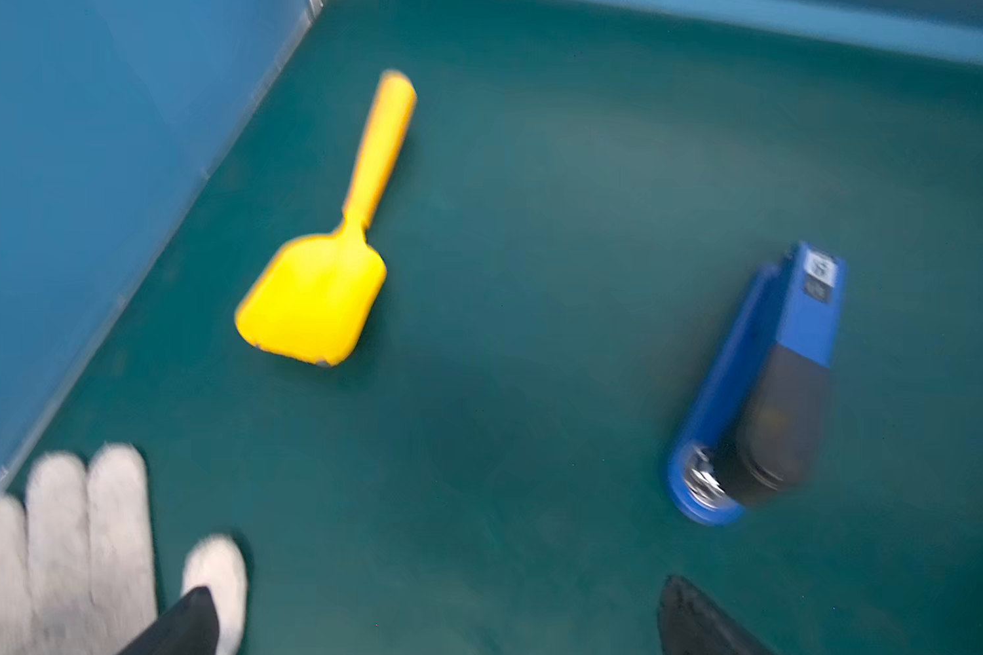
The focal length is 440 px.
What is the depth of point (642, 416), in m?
0.243
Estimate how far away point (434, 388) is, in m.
0.253
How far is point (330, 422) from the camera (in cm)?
24.8
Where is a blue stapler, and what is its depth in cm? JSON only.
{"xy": [750, 437], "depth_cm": 18.1}
